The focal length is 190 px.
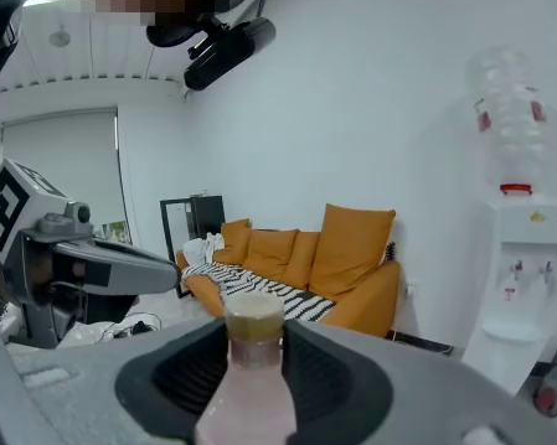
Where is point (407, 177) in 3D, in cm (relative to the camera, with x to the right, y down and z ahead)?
(69.5, -23.8, 91.4)

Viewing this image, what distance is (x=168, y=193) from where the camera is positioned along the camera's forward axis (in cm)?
258.4

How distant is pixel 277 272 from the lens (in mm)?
1318

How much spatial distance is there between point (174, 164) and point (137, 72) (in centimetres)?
158.6

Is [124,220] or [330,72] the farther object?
[124,220]

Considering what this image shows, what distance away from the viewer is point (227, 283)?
1.364 metres

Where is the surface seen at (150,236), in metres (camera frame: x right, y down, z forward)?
(-1.931, 0.201, 2.425)

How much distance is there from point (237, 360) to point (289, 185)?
1.488 metres

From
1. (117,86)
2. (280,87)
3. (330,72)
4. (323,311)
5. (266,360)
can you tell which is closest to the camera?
(266,360)

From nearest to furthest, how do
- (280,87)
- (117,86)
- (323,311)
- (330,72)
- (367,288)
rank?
1. (367,288)
2. (323,311)
3. (330,72)
4. (280,87)
5. (117,86)

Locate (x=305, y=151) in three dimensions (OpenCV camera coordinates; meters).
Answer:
(0.210, -0.525, 1.357)

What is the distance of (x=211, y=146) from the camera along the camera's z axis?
7.689 ft

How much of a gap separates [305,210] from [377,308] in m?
0.876

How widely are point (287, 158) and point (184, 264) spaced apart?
1.526m

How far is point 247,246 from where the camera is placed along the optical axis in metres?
1.742

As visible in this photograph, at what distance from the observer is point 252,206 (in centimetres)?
192.0

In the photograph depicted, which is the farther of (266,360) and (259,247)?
(259,247)

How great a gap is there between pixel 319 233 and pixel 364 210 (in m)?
0.334

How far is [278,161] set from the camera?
156.6 cm

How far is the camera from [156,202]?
97.40 inches

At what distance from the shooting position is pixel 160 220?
8.269 ft

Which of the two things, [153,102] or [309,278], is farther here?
[153,102]

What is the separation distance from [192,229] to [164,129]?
5.925 feet
